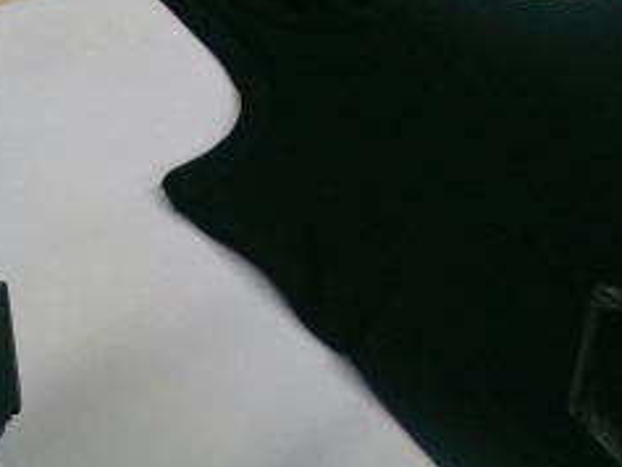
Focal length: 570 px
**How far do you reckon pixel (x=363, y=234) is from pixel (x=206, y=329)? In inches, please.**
3.3 inches

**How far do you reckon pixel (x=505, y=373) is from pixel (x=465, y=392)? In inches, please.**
0.8 inches

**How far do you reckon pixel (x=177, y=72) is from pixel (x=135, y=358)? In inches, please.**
7.1 inches

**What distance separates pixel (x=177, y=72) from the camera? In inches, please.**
12.5 inches

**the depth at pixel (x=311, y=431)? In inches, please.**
7.7 inches

